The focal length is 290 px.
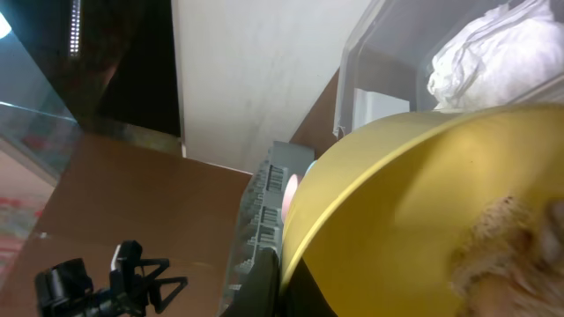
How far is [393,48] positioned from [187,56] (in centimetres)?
55.3

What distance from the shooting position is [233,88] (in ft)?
2.591

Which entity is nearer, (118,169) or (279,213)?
(279,213)

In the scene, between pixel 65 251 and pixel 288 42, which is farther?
pixel 65 251

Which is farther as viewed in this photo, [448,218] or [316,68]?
[316,68]

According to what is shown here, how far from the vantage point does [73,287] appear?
499mm

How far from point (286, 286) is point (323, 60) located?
2.110 ft

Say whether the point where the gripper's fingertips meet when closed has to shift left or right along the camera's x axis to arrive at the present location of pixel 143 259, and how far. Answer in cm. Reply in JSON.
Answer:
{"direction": "left", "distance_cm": 23.6}

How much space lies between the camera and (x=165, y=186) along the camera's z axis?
116.3cm

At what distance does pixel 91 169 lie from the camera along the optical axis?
110.5 cm

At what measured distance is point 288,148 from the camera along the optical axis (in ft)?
2.190

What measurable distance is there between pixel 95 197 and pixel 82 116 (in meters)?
0.307

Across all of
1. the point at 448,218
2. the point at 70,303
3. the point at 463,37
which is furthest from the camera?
the point at 70,303

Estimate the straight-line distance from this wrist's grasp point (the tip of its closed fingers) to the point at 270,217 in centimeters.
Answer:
51.3

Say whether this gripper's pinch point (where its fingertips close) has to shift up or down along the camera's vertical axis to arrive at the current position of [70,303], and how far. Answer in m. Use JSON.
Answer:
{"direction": "down", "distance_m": 0.216}

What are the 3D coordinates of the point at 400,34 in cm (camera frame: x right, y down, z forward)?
(12.0, -12.2, 28.2)

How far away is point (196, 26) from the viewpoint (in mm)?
621

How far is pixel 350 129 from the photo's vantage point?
26.8 cm

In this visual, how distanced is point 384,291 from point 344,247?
0.037 metres

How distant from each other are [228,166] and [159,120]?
372mm

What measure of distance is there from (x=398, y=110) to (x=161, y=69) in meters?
0.677

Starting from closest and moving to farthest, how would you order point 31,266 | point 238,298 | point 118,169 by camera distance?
point 238,298, point 31,266, point 118,169

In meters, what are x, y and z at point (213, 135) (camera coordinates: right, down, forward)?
(-0.239, -0.082, 1.038)

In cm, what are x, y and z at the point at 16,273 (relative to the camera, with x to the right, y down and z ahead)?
(-85.2, 37.5, 91.9)

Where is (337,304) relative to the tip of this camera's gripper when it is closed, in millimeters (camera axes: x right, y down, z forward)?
(28, 34, 38)

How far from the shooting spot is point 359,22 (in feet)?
0.933

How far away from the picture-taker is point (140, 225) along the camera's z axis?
1074 millimetres
